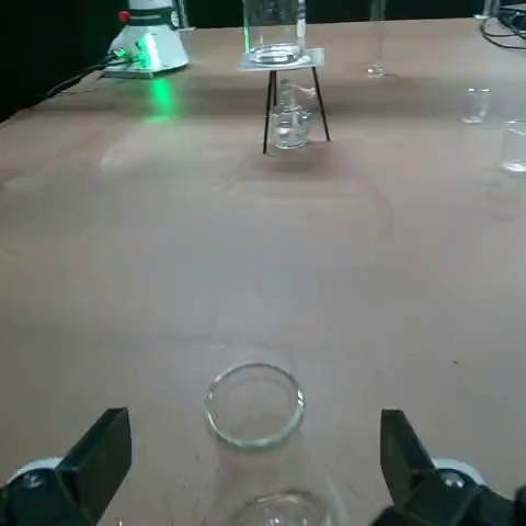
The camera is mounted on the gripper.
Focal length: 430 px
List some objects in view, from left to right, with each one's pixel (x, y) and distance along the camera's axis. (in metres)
- clear glass beaker: [265, 476], 0.273 m
- clear glass flask: [274, 30], 0.593 m
- clear glass flask: [290, 123], 0.669 m

